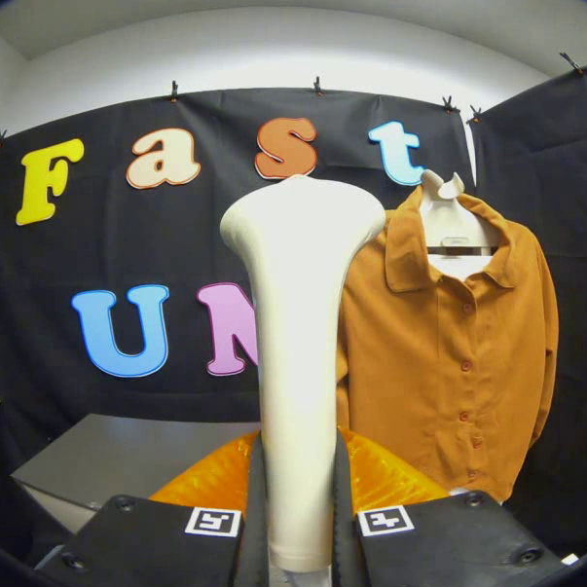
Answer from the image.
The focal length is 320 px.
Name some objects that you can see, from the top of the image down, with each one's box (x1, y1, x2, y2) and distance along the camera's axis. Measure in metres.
beige letter a: [127, 128, 201, 189], 0.854 m
white clothes hanger: [419, 168, 500, 279], 0.441 m
orange button-up shirt: [337, 186, 558, 501], 0.430 m
purple letter N: [197, 282, 258, 376], 0.924 m
blue letter U: [71, 285, 169, 378], 0.818 m

